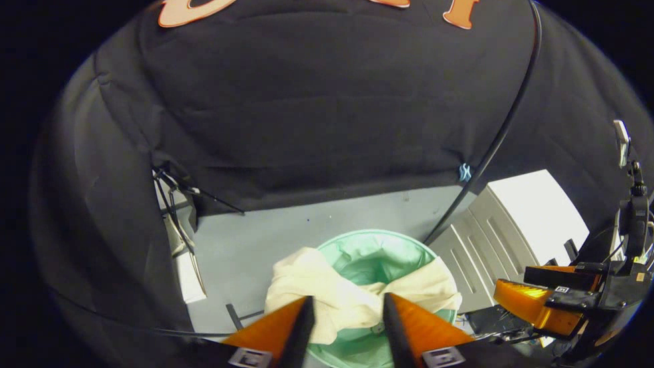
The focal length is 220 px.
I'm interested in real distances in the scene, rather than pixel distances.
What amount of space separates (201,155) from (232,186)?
0.778 feet

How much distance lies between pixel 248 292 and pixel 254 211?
479 mm

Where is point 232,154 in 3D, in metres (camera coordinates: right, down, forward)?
(-0.386, -0.143, 0.805)

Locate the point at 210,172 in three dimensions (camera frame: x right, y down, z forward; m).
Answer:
(-0.514, -0.069, 0.846)

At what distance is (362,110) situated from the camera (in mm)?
718

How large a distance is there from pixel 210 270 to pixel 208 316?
9.97 inches

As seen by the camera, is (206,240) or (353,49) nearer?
(353,49)

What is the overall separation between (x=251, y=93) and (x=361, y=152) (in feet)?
1.70

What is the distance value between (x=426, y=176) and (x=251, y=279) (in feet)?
3.46

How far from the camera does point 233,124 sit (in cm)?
69.5

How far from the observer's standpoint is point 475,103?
27.10 inches

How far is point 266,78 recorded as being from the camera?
573 mm

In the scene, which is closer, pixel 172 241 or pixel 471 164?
pixel 172 241

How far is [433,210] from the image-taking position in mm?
1149

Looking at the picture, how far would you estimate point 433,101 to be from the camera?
2.274 feet

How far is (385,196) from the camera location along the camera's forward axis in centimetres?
120.0

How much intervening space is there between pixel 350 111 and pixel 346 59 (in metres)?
0.22

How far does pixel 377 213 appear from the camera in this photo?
111.8 centimetres

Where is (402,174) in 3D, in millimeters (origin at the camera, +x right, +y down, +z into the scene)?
(383, -60, 1041)

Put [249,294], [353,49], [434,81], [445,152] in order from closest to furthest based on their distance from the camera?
[353,49] → [434,81] → [249,294] → [445,152]

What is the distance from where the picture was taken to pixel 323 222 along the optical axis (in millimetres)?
1064

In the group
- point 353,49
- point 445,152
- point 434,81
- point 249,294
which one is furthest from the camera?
point 445,152
